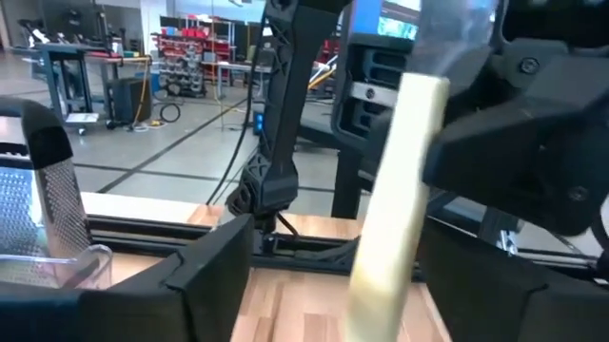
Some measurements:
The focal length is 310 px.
Please report the distance between the lens and the point at x=207, y=60. Report lengths in mm. Tell me briefly.
=> It's 4721 mm away.
Are the camera and the cream handle at x=390, y=218 separated by more than 120 mm? (yes/no)
=> no
Is the point at x=403, y=161 more than 60 mm from where the picture was taken? (yes/no)
=> yes
